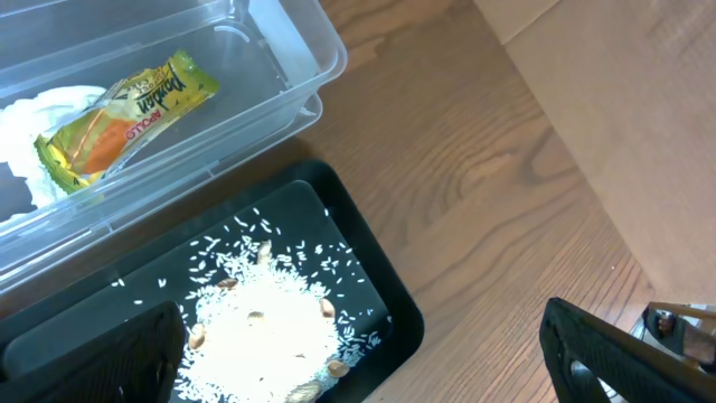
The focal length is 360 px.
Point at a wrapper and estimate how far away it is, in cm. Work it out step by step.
Position in the image: (124, 112)
Endpoints: (48, 172), (200, 68)
Size in pixels = √((200 − 48)² + (172 − 68)²) = 184 px
Real size ≈ 13.2 cm
Depth = focal length × real size ÷ size in pixels = 360 × 13.2 ÷ 184 = 25.8 cm
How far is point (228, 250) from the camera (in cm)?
29.8
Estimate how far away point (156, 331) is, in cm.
8.3
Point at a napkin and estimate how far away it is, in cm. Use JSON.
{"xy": [34, 124], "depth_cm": 24.0}
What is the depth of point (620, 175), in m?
0.439
